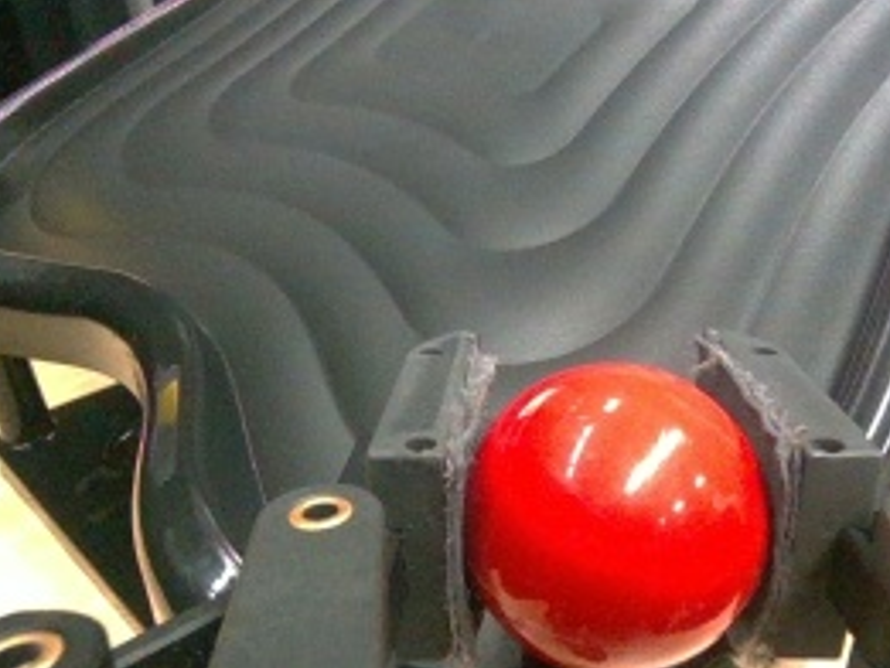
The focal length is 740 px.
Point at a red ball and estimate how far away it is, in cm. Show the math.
Position in the image: (618, 529)
Edges: (506, 410), (725, 629)
Size in pixels = sqrt((725 - 506)^2 + (629 - 410)^2) = 310 px
Real size ≈ 3.3 cm
Distance from the camera = focal length * real size / size in pixels = 740 * 3.3 / 310 = 7.9 cm
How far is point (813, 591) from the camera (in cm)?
8.0
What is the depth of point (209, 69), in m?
0.253
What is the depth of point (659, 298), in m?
0.167
